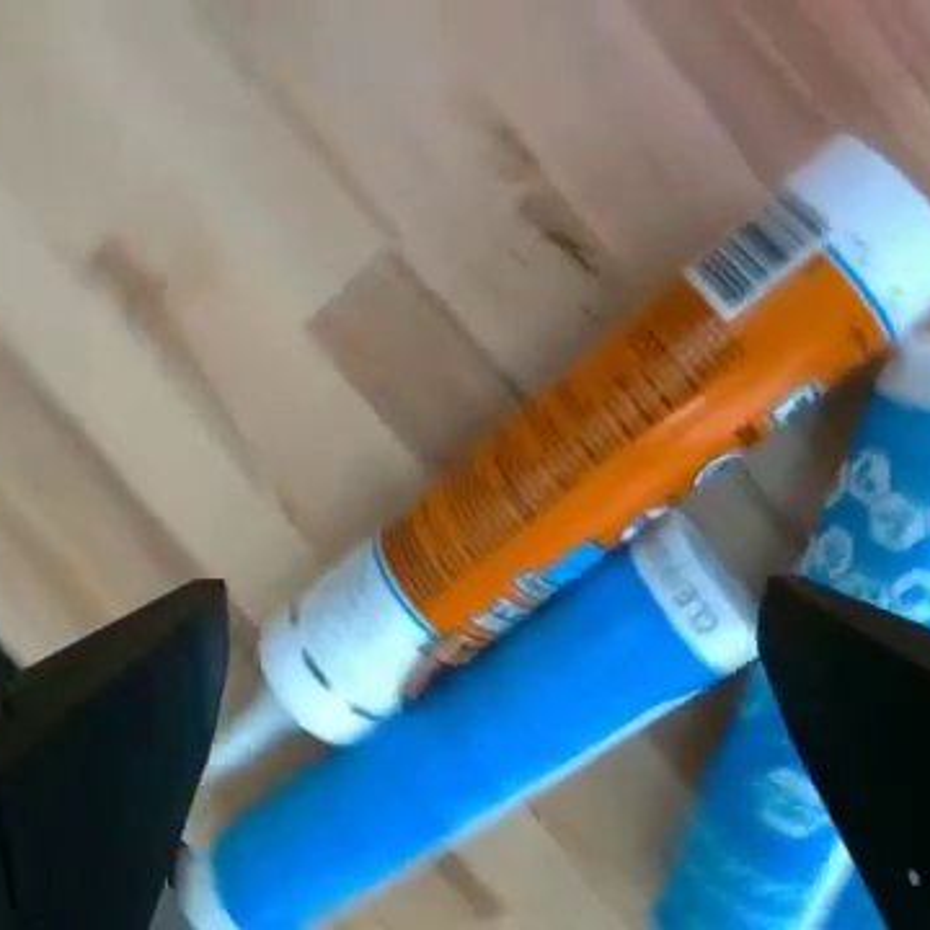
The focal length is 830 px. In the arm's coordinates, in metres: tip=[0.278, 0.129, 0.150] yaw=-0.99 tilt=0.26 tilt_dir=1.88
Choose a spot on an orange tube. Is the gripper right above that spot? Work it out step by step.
Orange tube: pixel (623, 492)
Spot straight below the gripper: (581, 414)
Gap right in the image ≈ 0.012 m
Gap up in the image ≈ -0.018 m
Image right, in the arm's axes = (cos(yaw), sin(yaw)) = (cos(-0.99), sin(-0.99)) = (0.549, -0.836)
Image up, in the arm's axes = (-sin(yaw), cos(yaw)) = (0.836, 0.549)
Move = gap right × image right + gap up × image up = 0.012 × (0.549, -0.836) + (-0.018) × (0.836, 0.549) = (-0.008, -0.020) m
Goal = tip + move = (0.278, 0.129) + (-0.008, -0.020) = (0.270, 0.109) m
Distance to move = √((-0.008)² + (-0.020)²) = 0.022 m
Lined up (within 0.02 m)? 0.022 ≥ 0.02, so no
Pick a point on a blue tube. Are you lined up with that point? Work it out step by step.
Blue tube: pixel (468, 750)
Spot straight below the gripper: (581, 414)
Gap right in the image ≈ -0.027 m
Gap up in the image ≈ -0.102 m
Image right, in the arm's axes = (cos(yaw), sin(yaw)) = (cos(-0.99), sin(-0.99)) = (0.549, -0.836)
Image up, in the arm's axes = (-sin(yaw), cos(yaw)) = (0.836, 0.549)
Move = gap right × image right + gap up × image up = -0.027 × (0.549, -0.836) + (-0.102) × (0.836, 0.549) = (-0.100, -0.033) m
Goal = tip + move = (0.278, 0.129) + (-0.100, -0.033) = (0.178, 0.096) m
Distance to move = √((-0.100)² + (-0.033)²) = 0.105 m
Lined up (within 0.02 m)? 0.105 ≥ 0.02, so no
